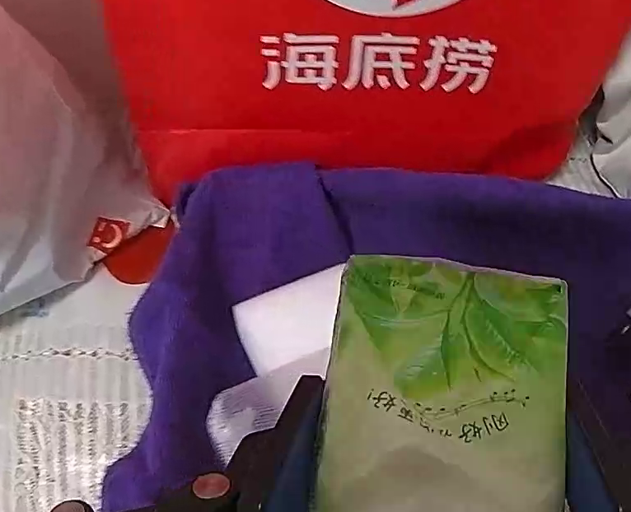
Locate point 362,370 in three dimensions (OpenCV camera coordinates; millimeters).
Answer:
(10, 24, 105)

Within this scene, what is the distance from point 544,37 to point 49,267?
24.1cm

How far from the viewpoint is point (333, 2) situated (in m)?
0.173

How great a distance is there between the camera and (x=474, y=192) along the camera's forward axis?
0.765 feet

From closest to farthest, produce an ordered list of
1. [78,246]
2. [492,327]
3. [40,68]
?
[492,327] → [40,68] → [78,246]

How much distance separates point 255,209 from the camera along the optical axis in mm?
224

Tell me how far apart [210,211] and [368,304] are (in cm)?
12.6

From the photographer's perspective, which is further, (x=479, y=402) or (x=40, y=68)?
(x=40, y=68)

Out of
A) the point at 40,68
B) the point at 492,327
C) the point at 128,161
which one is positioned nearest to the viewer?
the point at 492,327

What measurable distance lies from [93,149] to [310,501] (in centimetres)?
20.4

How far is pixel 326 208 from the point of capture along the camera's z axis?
0.752 ft

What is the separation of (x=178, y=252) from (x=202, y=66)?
76 millimetres

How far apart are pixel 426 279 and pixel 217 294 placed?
114 millimetres

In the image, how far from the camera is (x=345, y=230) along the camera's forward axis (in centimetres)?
24.1

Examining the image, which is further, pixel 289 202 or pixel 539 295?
pixel 289 202

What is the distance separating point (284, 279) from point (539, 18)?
0.155 m

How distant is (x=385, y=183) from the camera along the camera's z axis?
0.233m

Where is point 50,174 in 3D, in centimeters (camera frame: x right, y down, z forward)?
(-12.2, -3.5, 20.6)

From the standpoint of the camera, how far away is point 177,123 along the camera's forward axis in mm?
223

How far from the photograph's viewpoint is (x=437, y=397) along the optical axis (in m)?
0.098

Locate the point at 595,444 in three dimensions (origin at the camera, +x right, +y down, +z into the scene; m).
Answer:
(0.050, 0.036, 0.079)

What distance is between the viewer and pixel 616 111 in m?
0.251

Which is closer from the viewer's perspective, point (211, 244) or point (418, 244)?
point (211, 244)
